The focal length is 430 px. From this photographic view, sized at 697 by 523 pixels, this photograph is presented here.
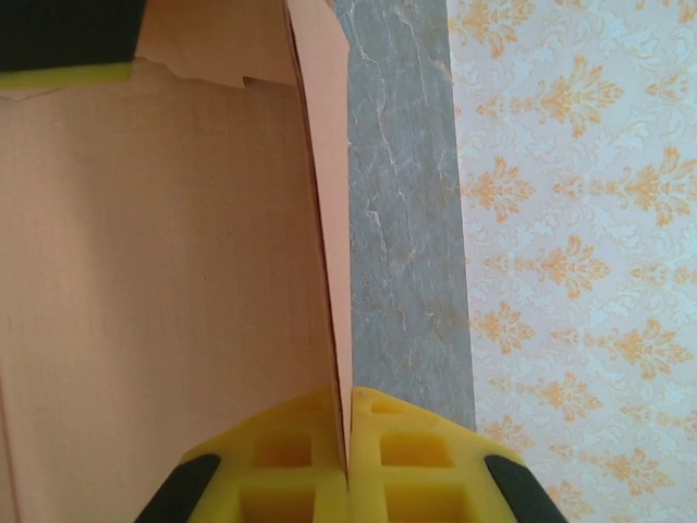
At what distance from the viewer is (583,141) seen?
33.9 cm

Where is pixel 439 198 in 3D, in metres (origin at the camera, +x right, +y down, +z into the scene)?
(0.073, -0.050, 0.361)

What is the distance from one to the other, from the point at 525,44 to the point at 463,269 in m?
0.204

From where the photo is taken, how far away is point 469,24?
349 millimetres

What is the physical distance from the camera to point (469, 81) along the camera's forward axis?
36.6 cm

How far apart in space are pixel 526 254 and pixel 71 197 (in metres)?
0.369

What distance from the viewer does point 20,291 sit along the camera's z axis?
0.118 metres

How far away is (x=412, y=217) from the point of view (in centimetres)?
32.3

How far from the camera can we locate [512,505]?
5.4cm

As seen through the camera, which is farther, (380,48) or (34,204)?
(380,48)

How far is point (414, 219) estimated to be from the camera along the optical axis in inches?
12.85

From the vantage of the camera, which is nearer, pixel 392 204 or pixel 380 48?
pixel 380 48

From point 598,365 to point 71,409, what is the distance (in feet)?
1.385

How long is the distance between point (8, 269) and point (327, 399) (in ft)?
0.321

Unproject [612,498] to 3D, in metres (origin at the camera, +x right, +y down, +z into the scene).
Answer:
(0.273, 0.253, 0.443)

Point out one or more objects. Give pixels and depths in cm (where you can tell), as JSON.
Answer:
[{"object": "patterned enclosure wall", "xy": [566, 217], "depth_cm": 36.6}, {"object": "paper box", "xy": [162, 274]}]

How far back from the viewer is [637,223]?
0.340 metres
